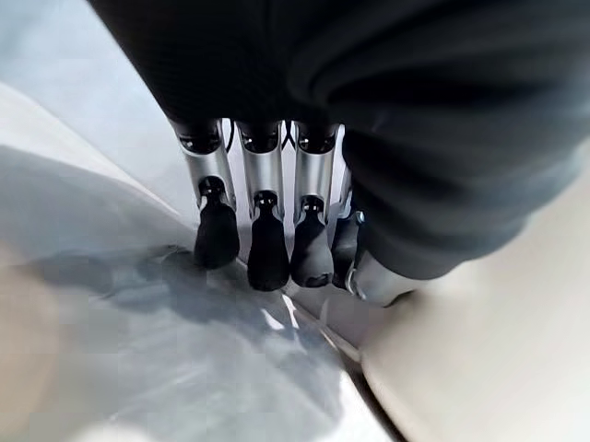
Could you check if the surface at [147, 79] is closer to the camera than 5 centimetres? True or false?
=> false
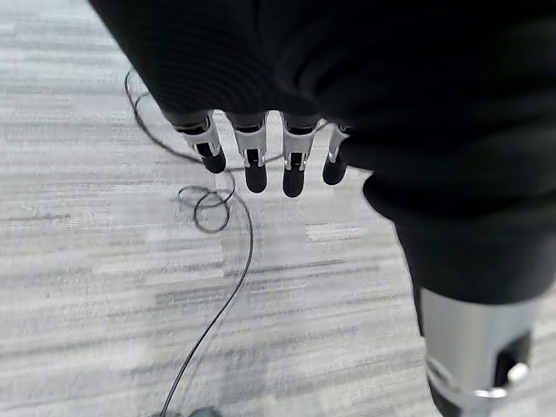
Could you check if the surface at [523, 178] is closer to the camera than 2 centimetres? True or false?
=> false
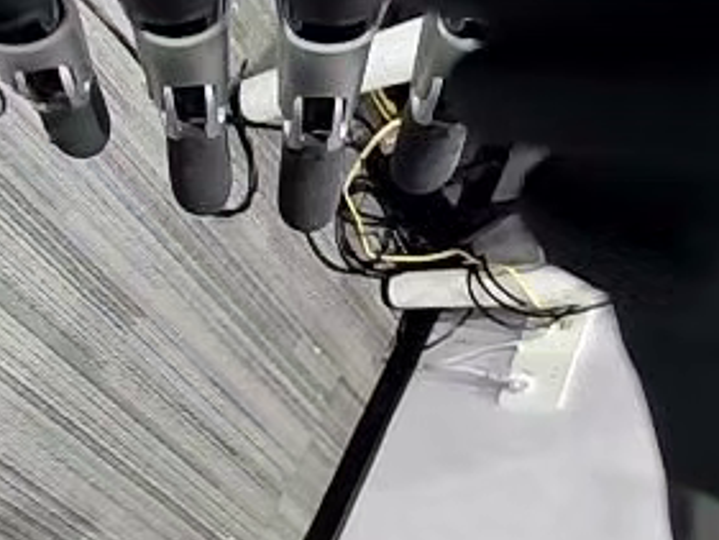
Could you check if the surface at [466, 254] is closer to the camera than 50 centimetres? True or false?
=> false
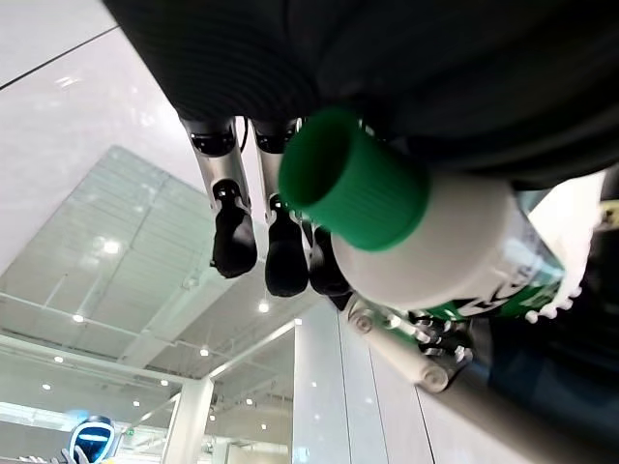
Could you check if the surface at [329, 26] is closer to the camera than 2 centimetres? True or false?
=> false
